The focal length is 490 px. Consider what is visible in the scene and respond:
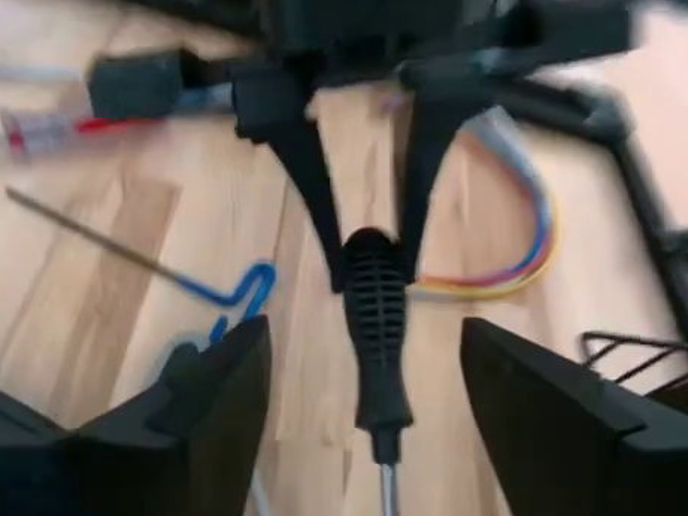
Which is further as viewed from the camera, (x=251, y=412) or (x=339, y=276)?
(x=339, y=276)

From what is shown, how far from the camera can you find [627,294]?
0.406 m

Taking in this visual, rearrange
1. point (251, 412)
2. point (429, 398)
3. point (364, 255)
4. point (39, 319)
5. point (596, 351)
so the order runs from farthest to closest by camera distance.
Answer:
1. point (596, 351)
2. point (429, 398)
3. point (39, 319)
4. point (364, 255)
5. point (251, 412)

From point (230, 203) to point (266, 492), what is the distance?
187 millimetres

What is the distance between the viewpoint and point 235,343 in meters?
0.088

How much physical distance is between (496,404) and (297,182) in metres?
0.112

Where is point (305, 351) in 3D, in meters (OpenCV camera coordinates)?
(-0.024, 0.056, 0.291)

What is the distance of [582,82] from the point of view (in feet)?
1.870

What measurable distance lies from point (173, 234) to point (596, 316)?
32.0cm

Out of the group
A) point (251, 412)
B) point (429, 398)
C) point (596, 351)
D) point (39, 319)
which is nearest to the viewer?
point (251, 412)

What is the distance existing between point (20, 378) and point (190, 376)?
0.707ft

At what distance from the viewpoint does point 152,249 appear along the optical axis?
0.296 m

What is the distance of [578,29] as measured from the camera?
5.98 inches

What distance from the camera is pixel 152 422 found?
6.0 cm

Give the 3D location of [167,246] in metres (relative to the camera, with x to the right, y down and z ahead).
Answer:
(-0.112, -0.007, 0.300)

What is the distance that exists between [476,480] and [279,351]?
13.5 centimetres

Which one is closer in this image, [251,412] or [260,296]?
[251,412]

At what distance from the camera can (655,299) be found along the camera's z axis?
41.5cm

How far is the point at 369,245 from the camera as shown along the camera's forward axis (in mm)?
202

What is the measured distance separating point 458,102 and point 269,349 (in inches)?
4.27

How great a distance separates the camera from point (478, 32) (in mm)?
164

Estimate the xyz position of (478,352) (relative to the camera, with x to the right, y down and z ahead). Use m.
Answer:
(0.026, 0.019, 0.096)

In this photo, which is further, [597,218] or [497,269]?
[597,218]
